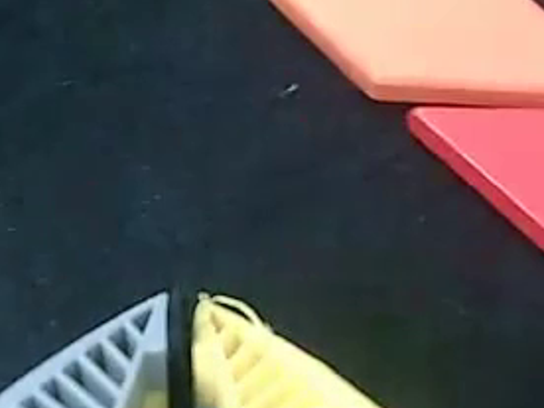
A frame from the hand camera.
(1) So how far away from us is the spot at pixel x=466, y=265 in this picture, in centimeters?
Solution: About 16.6 cm
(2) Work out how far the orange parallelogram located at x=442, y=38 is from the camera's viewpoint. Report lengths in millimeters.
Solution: About 174 mm
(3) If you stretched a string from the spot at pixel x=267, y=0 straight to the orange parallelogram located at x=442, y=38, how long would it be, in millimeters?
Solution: About 38 mm
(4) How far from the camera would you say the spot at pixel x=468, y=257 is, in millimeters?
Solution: About 166 mm
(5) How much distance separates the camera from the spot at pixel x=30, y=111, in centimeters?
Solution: About 18.0 cm
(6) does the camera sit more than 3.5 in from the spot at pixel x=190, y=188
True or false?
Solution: True
